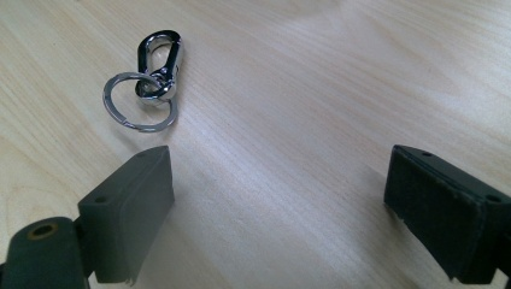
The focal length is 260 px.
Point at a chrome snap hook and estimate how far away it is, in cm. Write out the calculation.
Position in the image: (154, 88)
Endpoints: (112, 77), (176, 83)
Size in pixels = √((176 - 112)² + (83 - 77)²) = 64 px
Real size ≈ 2.7 cm
Distance from the camera = focal length · real size / size in pixels = 260 · 2.7 / 64 = 11.0 cm
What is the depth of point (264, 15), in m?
0.15
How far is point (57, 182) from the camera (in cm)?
10.6
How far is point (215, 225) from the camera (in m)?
0.10
